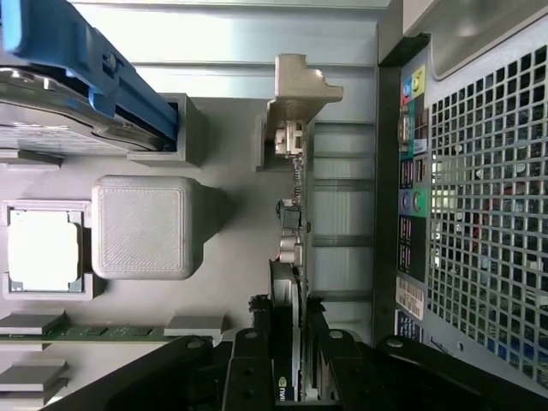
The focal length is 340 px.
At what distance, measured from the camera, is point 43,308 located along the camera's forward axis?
0.752 feet

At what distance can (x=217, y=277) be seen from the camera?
23.4 centimetres

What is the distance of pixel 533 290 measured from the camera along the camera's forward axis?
0.375 feet

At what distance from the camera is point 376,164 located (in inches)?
8.74

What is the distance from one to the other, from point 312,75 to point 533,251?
0.10m

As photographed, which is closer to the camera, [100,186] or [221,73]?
[100,186]

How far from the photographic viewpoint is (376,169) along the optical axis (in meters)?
0.22

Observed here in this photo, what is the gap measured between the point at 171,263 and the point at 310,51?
19.5 centimetres

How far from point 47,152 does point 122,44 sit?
0.09 meters

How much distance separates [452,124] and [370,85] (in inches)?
3.43

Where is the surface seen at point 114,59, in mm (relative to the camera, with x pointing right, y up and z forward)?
(-52, 49, 109)

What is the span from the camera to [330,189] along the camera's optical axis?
23.9cm

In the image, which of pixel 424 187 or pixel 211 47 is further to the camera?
pixel 211 47

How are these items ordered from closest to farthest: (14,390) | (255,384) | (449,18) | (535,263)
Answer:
(255,384) < (535,263) < (449,18) < (14,390)

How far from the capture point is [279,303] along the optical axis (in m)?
0.14

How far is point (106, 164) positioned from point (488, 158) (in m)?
0.22

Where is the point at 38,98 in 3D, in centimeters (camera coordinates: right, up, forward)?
(-6.6, 3.1, 9.4)

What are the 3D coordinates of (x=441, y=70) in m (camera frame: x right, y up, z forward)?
(0.088, 0.072, 0.174)

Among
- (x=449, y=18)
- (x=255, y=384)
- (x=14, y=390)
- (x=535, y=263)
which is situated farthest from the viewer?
(x=14, y=390)

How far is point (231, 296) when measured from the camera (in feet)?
0.77

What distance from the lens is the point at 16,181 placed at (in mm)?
226

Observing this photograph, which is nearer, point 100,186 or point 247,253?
point 100,186

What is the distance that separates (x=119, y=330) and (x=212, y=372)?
0.16 metres
